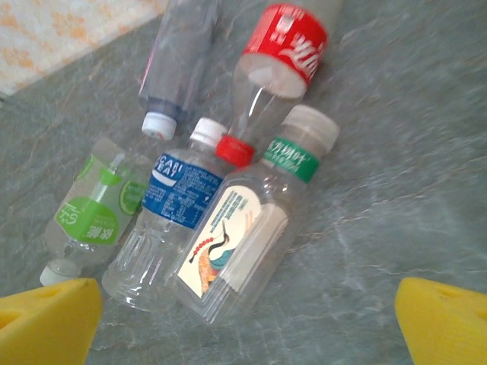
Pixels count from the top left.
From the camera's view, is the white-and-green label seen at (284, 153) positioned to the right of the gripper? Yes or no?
Yes.
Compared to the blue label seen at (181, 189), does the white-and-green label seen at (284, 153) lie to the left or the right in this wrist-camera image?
Right.
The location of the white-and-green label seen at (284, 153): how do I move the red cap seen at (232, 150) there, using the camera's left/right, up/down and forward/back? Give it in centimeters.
Right 3.7 cm; down 0.6 cm; back 3.0 cm.
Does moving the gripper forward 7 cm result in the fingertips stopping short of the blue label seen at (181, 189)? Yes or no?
Yes.
